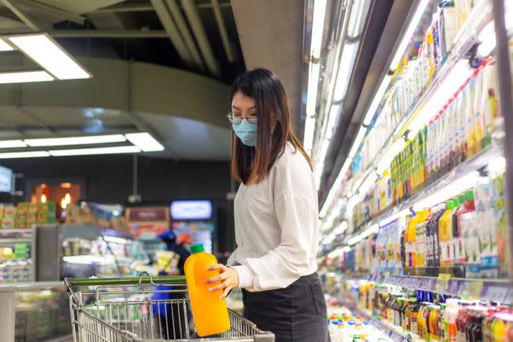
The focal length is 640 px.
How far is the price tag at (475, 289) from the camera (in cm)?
184.9
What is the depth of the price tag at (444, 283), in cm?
229.1
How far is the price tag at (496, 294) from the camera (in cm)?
163.2
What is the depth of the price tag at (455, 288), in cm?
209.2
